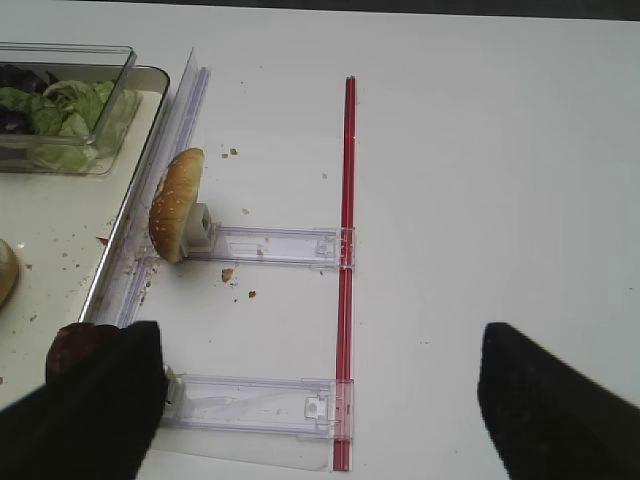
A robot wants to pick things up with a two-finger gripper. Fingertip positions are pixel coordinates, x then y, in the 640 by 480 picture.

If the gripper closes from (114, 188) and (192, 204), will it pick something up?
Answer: No

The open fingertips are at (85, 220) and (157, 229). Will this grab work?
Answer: No

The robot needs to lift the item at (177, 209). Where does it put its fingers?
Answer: [[147, 201], [217, 211]]

